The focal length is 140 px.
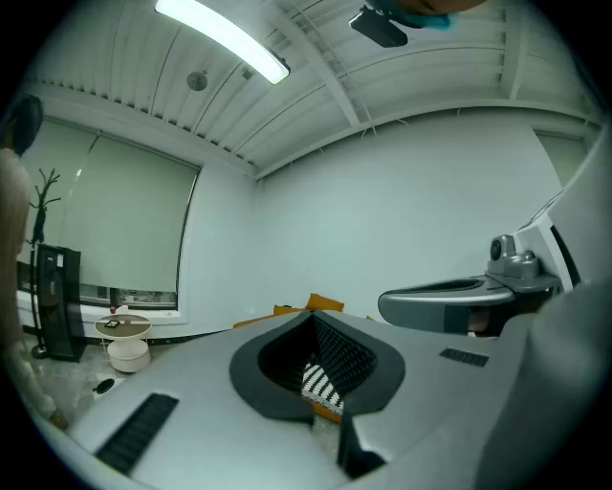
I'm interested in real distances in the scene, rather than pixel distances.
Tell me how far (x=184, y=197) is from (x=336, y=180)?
84.13 inches

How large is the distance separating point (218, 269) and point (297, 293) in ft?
4.022

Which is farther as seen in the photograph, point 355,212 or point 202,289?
point 202,289

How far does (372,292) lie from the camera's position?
1184 mm

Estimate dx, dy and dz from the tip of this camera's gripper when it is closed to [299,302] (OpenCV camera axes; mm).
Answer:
(-101, 645, 1496)

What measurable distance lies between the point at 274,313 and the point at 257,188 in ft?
7.101

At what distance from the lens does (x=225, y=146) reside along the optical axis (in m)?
1.872

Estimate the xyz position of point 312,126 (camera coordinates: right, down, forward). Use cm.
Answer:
(5.7, -151.1, 157.7)

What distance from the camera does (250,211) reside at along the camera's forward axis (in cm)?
240.6

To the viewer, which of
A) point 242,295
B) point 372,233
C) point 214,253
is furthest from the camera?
point 242,295

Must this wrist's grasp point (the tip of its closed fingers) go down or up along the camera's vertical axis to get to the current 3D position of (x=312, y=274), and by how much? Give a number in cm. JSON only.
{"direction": "down", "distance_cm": 29.5}

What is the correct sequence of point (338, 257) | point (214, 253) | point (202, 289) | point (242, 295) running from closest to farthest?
point (338, 257)
point (202, 289)
point (214, 253)
point (242, 295)

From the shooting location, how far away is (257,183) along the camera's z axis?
8.365ft

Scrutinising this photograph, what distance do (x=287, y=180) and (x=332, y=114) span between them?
1.140 m

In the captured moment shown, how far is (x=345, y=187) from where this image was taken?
1.539 m

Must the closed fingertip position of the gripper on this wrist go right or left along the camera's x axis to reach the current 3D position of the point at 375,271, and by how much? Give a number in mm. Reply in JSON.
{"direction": "right", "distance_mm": 594}

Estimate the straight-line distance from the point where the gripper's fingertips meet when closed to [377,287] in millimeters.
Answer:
1265

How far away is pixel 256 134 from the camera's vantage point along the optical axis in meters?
1.700

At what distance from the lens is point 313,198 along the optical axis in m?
1.789

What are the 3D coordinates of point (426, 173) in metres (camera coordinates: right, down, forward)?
(1.095, -0.644, 1.041)

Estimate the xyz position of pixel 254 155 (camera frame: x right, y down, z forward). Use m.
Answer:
(-0.893, -1.480, 2.140)

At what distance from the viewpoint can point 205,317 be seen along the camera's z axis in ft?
5.354

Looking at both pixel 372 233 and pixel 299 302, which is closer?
pixel 372 233

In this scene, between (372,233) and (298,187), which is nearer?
(372,233)

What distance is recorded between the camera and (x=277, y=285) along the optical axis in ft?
6.095

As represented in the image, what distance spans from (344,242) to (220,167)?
7.250 ft

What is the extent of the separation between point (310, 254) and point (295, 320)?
5.127ft
